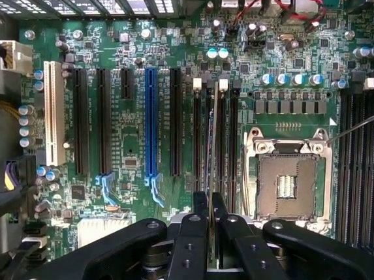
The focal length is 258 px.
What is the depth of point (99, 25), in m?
0.22
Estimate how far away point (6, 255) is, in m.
0.22
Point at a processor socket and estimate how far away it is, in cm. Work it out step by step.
Pixel: (286, 182)
Edge pixels: (244, 173), (332, 175)
Span in pixels = √((332 - 244)² + (175 - 173)²) = 88 px
Physical span ≈ 7.6 cm
Depth = focal length × physical span / span in pixels = 258 × 7.6 / 88 = 22.3 cm
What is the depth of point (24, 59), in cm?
20.5
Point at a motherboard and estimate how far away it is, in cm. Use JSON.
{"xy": [135, 45], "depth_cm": 21.8}
